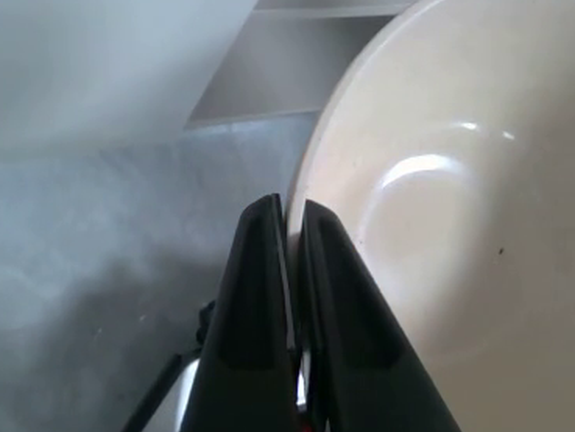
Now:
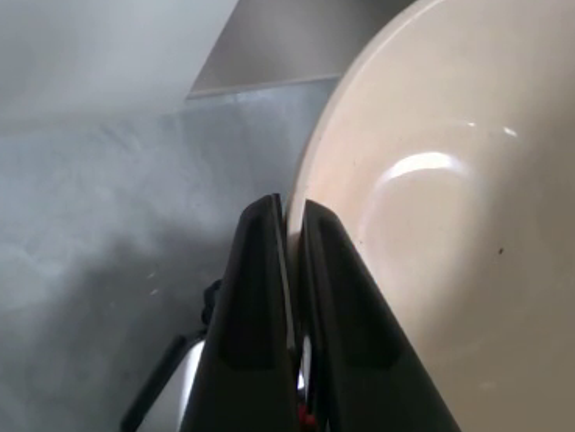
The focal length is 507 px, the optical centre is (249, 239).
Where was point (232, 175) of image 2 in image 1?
[227, 201]
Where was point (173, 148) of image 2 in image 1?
[170, 175]
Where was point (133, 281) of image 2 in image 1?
[128, 304]
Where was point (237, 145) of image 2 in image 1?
[231, 173]
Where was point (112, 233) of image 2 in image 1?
[109, 256]
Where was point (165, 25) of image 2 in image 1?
[169, 58]
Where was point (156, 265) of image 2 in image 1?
[152, 289]
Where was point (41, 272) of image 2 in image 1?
[38, 294]
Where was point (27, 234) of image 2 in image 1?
[26, 257]
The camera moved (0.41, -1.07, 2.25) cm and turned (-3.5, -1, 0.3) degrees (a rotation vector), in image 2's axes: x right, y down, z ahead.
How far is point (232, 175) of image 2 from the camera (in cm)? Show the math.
Same point in image 1: (227, 201)
Lens distortion: small
Without the rotation = (227, 201) rotated by (3.5, 1, -0.3) degrees = (235, 170)
Parallax in y = 170 - 175 = -5 px, too small to triangulate
Depth by eye ≈ 79.9 cm
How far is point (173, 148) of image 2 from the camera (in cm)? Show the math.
Same point in image 1: (170, 175)
Lens distortion: small
Without the rotation = (170, 175) rotated by (3.5, 1, -0.3) degrees = (178, 144)
Parallax in x = 178 - 173 = 5 px, too small to triangulate
Depth by eye ≈ 77.2 cm
